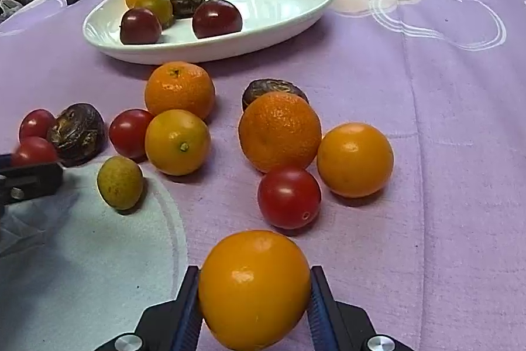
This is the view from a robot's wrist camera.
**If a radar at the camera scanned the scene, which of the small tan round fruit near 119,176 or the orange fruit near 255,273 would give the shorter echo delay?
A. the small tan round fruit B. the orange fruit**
B.

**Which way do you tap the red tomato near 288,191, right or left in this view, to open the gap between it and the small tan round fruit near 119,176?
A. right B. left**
A.

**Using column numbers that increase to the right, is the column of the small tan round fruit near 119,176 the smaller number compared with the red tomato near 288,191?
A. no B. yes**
B.

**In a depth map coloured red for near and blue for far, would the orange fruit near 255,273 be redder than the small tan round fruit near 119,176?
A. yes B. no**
A.

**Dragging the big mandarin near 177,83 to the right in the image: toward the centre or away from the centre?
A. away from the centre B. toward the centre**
B.

